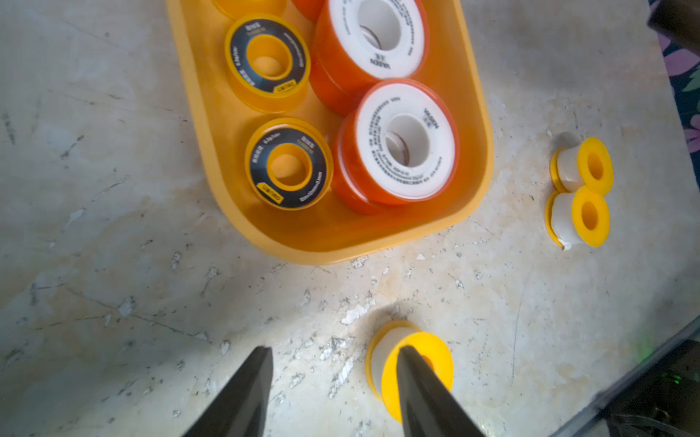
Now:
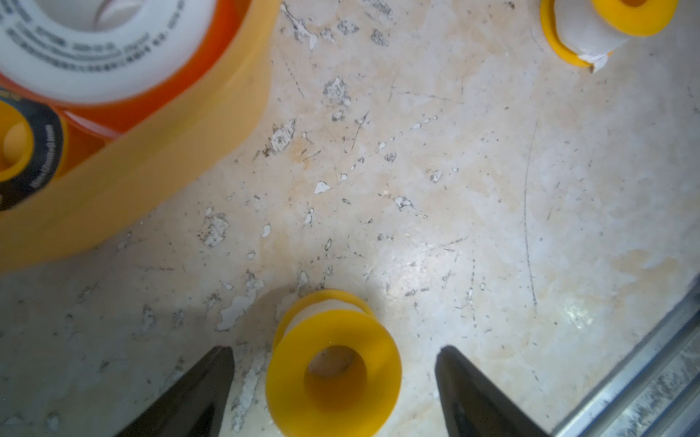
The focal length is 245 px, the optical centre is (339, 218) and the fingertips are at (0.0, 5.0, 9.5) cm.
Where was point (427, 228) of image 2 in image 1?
[468, 304]
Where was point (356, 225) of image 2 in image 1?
[432, 287]
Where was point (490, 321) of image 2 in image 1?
[488, 379]
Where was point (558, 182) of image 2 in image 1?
[537, 305]
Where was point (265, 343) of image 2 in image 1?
[365, 342]
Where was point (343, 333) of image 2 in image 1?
[432, 349]
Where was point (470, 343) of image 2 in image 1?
[474, 389]
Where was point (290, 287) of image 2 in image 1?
[388, 311]
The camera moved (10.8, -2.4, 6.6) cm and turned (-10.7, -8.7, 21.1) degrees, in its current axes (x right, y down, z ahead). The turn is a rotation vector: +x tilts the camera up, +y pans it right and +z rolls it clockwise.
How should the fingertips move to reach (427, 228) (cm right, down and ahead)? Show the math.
Same point in image 1: (468, 304)
Lens distortion: small
Without the rotation = (468, 304) rotated by (10.7, 8.7, -21.1) degrees = (531, 200)
Parallax in x = 531 - 427 = 104 px
Pixels from centre = 531 - 339 = 192 px
Depth = (focal length * move right - pixels from centre * move ahead) / parallax = (245 * 10.8 - 192 * 6.6) / 104 = (2646 - 1267.2) / 104 = 1378.8 / 104 = 13.3 cm
Right of the camera = (x - centre x) * depth / focal length = (427 - 339) * 13.3 / 245 = 4.8 cm
Down from the camera = (y - centre y) * depth / focal length = (228 - 218) * 13.3 / 245 = 0.5 cm
From the fingertips = (right, down, depth) - fingertips = (4.8, 0.5, 13.3) - (0.0, 5.0, 9.5) = (4.8, -4.5, 3.8) cm
Would closing now pinch that exact spot? no
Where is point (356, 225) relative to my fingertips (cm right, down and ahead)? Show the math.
Same point in image 1: (432, 287)
Lens distortion: small
Without the rotation = (432, 287) rotated by (10.7, 8.7, -21.1) degrees = (486, 197)
Parallax in x = 486 - 356 = 130 px
Pixels from centre = 486 - 339 = 147 px
Depth = (focal length * move right - pixels from centre * move ahead) / parallax = (245 * 10.8 - 147 * 6.6) / 130 = (2646 - 970.2) / 130 = 1675.8 / 130 = 12.9 cm
Right of the camera = (x - centre x) * depth / focal length = (356 - 339) * 12.9 / 245 = 0.9 cm
Down from the camera = (y - centre y) * depth / focal length = (225 - 218) * 12.9 / 245 = 0.4 cm
From the fingertips = (right, down, depth) - fingertips = (0.9, 0.4, 12.9) - (0.0, 5.0, 9.5) = (0.9, -4.6, 3.4) cm
Would closing now pinch that exact spot? no
